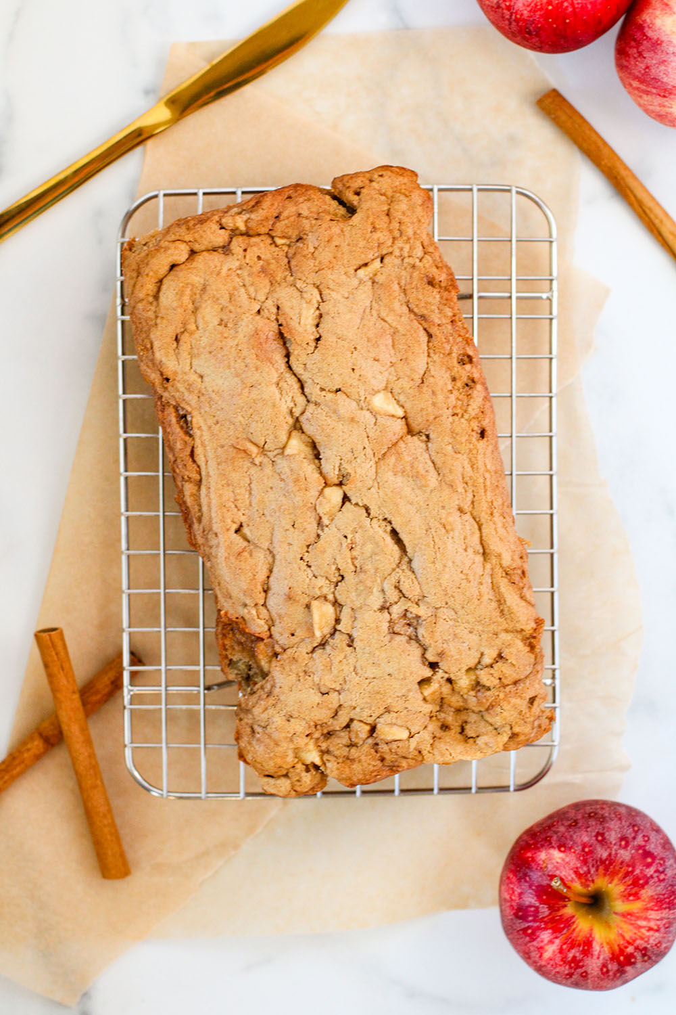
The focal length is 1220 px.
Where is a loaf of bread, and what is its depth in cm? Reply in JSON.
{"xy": [341, 481], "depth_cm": 42.3}
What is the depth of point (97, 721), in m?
0.498
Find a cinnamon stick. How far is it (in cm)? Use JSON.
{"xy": [82, 753], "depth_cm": 48.0}
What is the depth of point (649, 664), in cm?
50.1
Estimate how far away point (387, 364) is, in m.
0.420
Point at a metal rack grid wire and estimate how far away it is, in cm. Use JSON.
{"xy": [178, 574], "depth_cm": 49.3}
